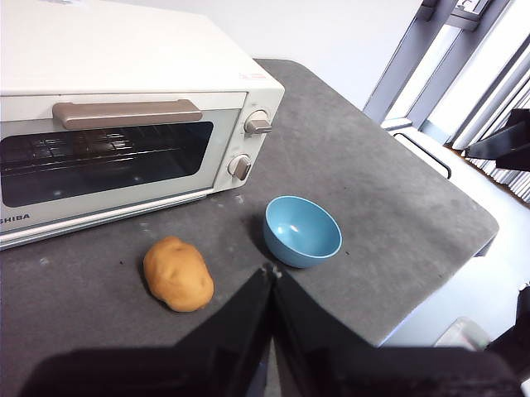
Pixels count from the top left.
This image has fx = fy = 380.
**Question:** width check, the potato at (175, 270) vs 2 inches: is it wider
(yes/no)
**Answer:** Yes

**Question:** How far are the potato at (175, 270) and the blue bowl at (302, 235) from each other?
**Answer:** ~9.4 inches

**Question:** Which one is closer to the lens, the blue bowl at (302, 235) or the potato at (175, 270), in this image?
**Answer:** the potato

